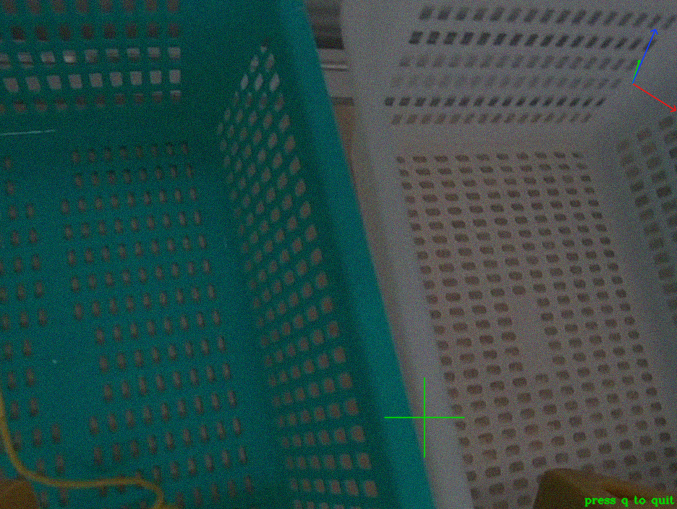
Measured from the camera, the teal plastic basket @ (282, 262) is 24 centimeters away.
